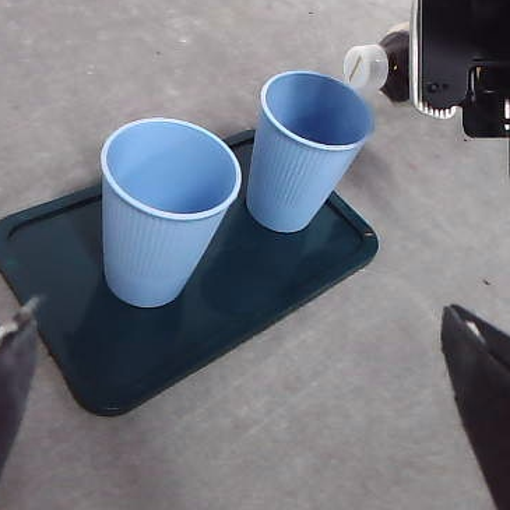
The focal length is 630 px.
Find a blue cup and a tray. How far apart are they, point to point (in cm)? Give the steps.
Blue cup: at (172, 178), depth ≈ 42.3 cm
Tray: at (120, 352), depth ≈ 40.1 cm
Offset across the image ≈ 11.4 cm
Depth offset = 42.3 − 40.1 = 2.2 cm
Total distance = √(offset across the image² + depth offset²) = √(11.4² + 2.2²) = 11.6 cm
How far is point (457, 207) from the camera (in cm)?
58.6
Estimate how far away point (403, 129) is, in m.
0.65
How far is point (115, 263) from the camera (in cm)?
40.0
